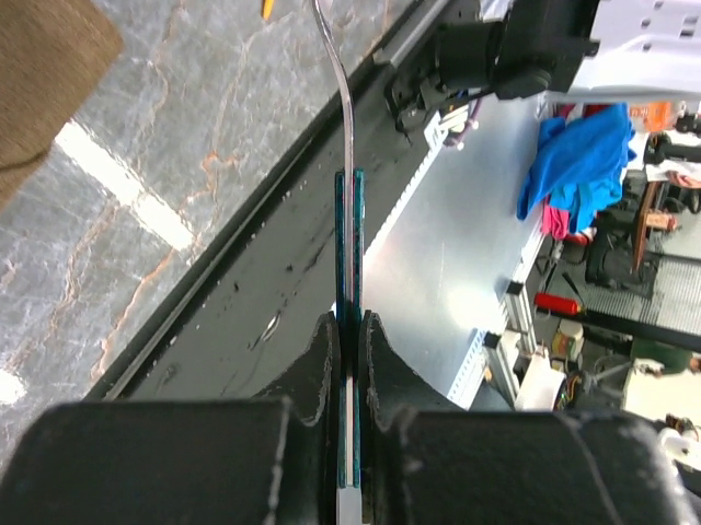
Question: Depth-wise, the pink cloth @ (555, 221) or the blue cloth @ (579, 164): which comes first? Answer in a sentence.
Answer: Weighing the pink cloth @ (555, 221) against the blue cloth @ (579, 164) for camera distance, the nearer is the blue cloth.

